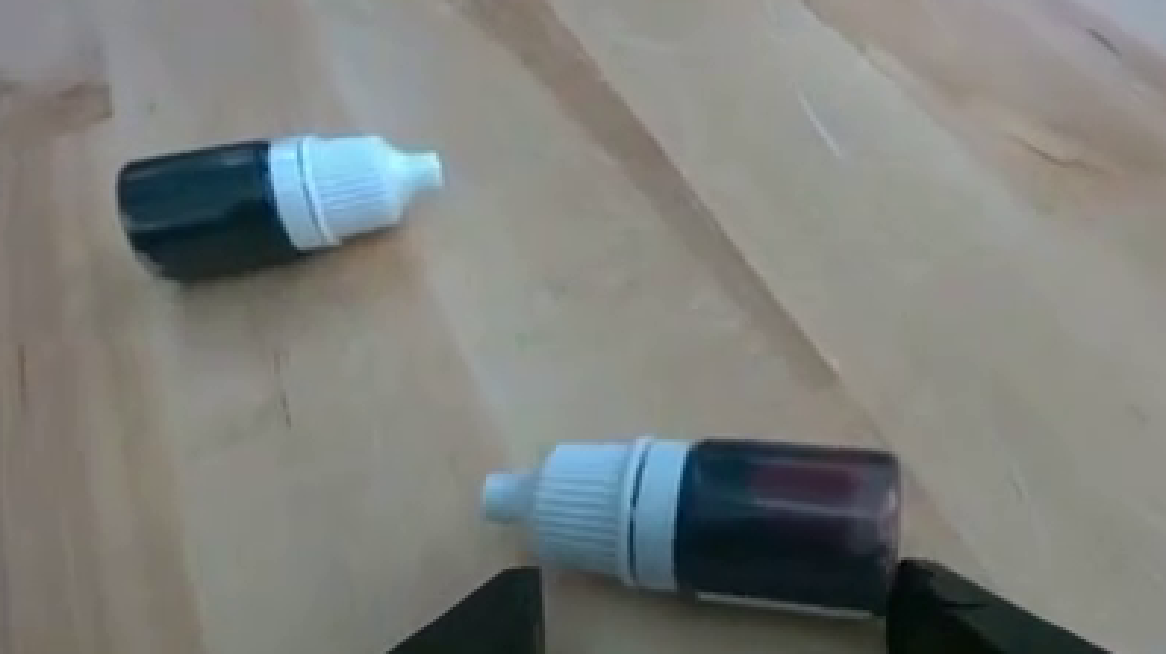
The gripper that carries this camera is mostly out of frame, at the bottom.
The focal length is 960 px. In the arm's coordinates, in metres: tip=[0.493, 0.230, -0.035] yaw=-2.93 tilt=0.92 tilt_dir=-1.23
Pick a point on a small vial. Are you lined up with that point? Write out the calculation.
Small vial: pixel (719, 519)
Where the gripper would land if it went straight down: (736, 617)
Gap right in the image ≈ 0.002 m
Gap up in the image ≈ -0.006 m (measured in the arm's xy plane; from this camera angle, the point appears above the landing spot)
Image right, in the arm's axes = (cos(yaw), sin(yaw)) = (cos(-2.93), sin(-2.93)) = (-0.978, -0.210)
Image up, in the arm's axes = (-sin(yaw), cos(yaw)) = (0.210, -0.978)
Move = gap right × image right + gap up × image up = 0.002 × (-0.978, -0.210) + (-0.006) × (0.210, -0.978) = (-0.003, 0.005) m
Target = tip + move = (0.493, 0.230) + (-0.003, 0.005) = (0.490, 0.235) m
Length of the move = √((-0.003)² + 0.005²) = 0.006 m
Lined up (within 0.02 m)? 0.006 < 0.02, so yes
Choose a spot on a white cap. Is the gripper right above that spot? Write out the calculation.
White cap: pixel (345, 181)
Where the gripper would land if it went straight down: (736, 617)
Gap right in the image ≈ -0.035 m
Gap up in the image ≈ 0.033 m
Image right, in the arm's axes = (cos(yaw), sin(yaw)) = (cos(-2.93), sin(-2.93)) = (-0.978, -0.210)
Image up, in the arm's axes = (-sin(yaw), cos(yaw)) = (0.210, -0.978)
Move = gap right × image right + gap up × image up = -0.035 × (-0.978, -0.210) + 0.033 × (0.210, -0.978) = (0.041, -0.025) m
Target = tip + move = (0.493, 0.230) + (0.041, -0.025) = (0.534, 0.205) m
Length of the move = √(0.041² + (-0.025)²) = 0.048 m
Lined up (within 0.02 m)? 0.048 ≥ 0.02, so no
